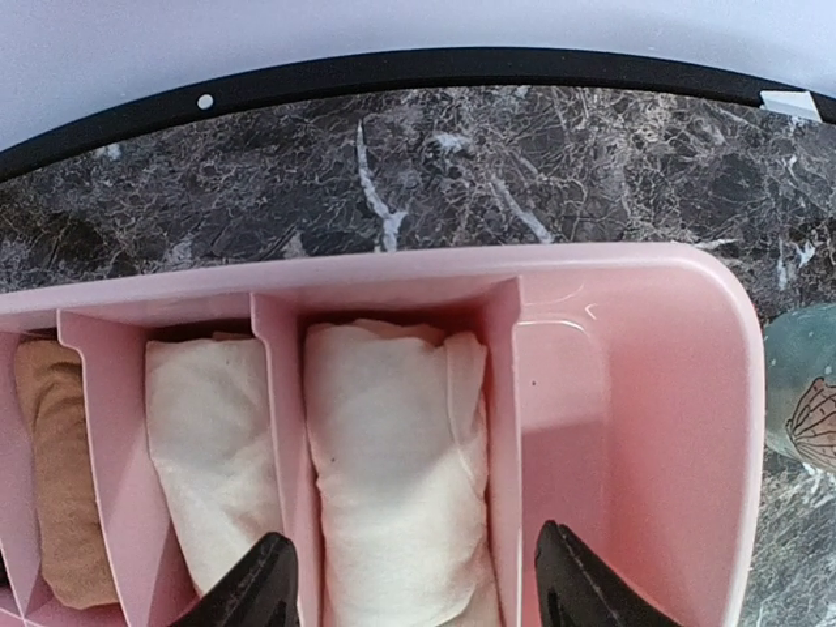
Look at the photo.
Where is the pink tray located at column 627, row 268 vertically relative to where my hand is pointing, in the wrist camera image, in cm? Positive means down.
-5.8

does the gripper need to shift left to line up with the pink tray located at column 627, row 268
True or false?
False.

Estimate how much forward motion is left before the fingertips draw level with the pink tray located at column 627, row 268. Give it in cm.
3.0

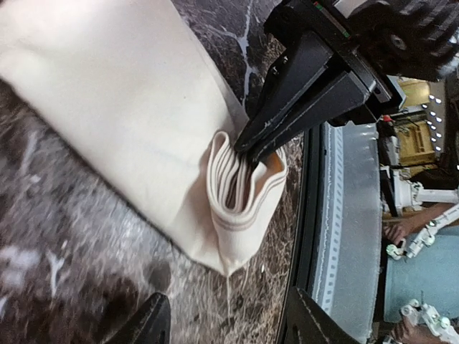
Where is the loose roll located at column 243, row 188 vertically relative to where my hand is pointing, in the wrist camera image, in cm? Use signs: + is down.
-2.4

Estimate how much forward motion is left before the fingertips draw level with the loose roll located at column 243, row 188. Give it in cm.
5.9

